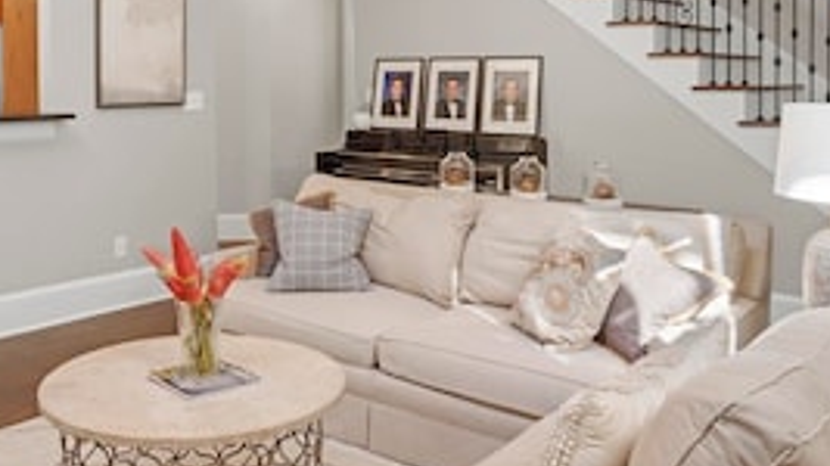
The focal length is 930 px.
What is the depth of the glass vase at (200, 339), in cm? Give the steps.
Edges: (196, 302), (201, 376)
Physical size ≈ 20.9 cm
Size in the image = √((201 - 196)² + (376 - 302)²) = 74 px
Distance = focal length · physical size / size in the image = 930 · 20.9 / 74 = 262.7 cm
